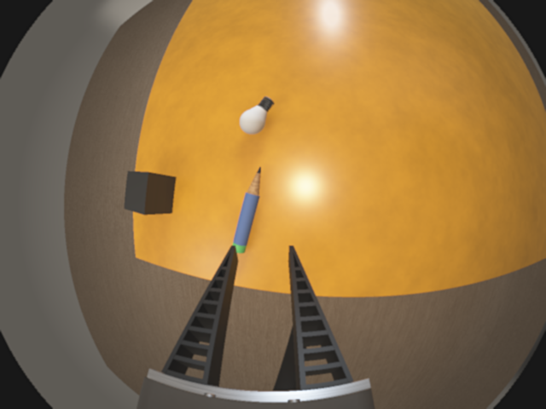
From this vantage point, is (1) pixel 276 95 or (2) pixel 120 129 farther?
(2) pixel 120 129

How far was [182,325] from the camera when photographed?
3.933ft

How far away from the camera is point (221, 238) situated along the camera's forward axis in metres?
0.245

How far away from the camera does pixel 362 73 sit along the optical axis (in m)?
0.197

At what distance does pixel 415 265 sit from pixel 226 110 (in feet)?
1.107

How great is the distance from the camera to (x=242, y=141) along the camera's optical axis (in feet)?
0.780

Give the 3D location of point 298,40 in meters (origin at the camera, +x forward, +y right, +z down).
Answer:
(0.218, 0.041, -0.266)

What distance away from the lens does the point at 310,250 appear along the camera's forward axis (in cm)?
21.7

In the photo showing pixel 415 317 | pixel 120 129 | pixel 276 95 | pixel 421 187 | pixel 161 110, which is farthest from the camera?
pixel 120 129

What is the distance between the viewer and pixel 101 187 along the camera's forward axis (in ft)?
4.902

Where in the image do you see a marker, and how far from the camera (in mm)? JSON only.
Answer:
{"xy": [247, 215], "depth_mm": 217}

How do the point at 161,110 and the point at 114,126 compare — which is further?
the point at 114,126

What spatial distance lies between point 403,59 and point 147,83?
2.158 m

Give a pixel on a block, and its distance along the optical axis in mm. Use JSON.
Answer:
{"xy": [149, 192], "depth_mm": 215}

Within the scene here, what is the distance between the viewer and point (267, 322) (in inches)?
40.39

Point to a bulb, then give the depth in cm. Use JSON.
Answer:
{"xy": [256, 117], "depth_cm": 20.2}

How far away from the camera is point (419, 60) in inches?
6.70

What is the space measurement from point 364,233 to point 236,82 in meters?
0.280

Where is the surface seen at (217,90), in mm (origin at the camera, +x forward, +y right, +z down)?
(250, -89, -181)

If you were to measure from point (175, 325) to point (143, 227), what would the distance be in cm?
149.6
